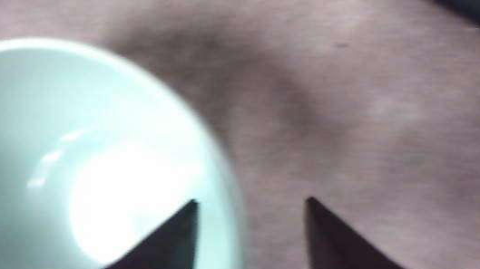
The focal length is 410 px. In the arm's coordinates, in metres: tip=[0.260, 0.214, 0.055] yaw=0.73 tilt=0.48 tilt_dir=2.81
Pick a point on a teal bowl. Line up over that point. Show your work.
Teal bowl: at (81, 152)
Going straight down, the gripper lands at: (272, 197)
Error right in the image ≈ -0.072 m
Error up in the image ≈ 0.016 m
Image right, in the arm's axes = (cos(yaw), sin(yaw)) = (cos(0.73), sin(0.73)) = (0.745, 0.667)
Image up, in the arm's axes = (-sin(yaw), cos(yaw)) = (-0.667, 0.745)
Move = error right × image right + error up × image up = -0.072 × (0.745, 0.667) + 0.016 × (-0.667, 0.745) = (-0.064, -0.036) m
New position = tip + move = (0.260, 0.214) + (-0.064, -0.036) = (0.196, 0.178) m
Distance to move = √((-0.064)² + (-0.036)²) = 0.073 m
Lined up already (within 0.02 m)? 0.073 ≥ 0.02, so no
